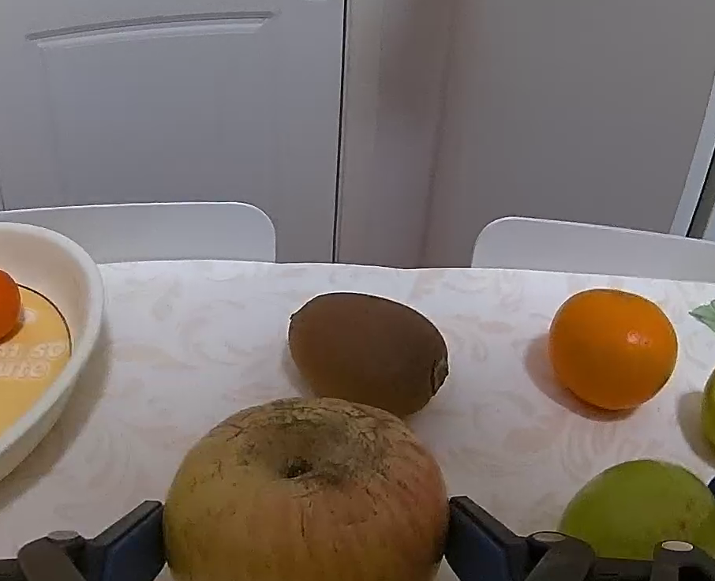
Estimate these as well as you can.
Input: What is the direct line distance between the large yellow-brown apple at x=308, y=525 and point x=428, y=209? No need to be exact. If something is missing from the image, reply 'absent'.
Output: Approx. 1.19 meters.
